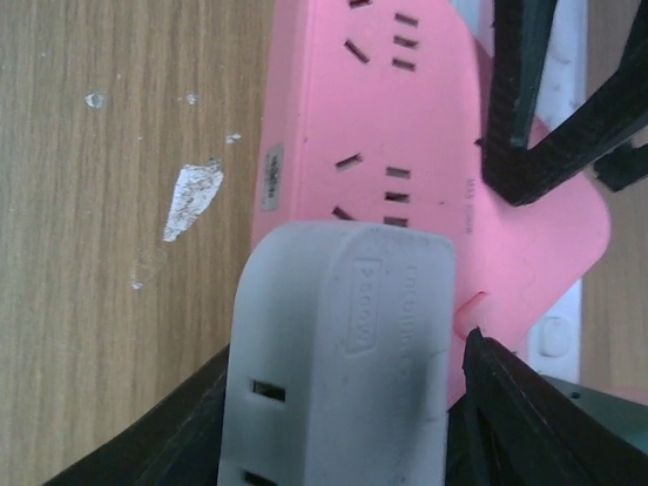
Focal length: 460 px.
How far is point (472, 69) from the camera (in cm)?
13.2
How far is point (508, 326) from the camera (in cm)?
13.2
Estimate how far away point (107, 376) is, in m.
0.134
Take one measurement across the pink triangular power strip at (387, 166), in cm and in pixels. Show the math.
Actual size ~ 11.1 cm
Edge pixels: (274, 28), (524, 334)
Size in pixels = sqrt((524 - 274)**2 + (334 - 28)**2) = 395 px
